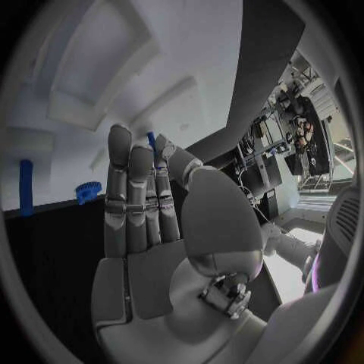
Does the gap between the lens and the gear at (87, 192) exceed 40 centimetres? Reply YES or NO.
NO.

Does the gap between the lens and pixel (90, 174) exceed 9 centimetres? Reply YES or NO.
YES.

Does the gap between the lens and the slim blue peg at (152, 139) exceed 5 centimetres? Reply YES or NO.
YES.

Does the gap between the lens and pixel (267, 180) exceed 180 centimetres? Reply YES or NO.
NO.

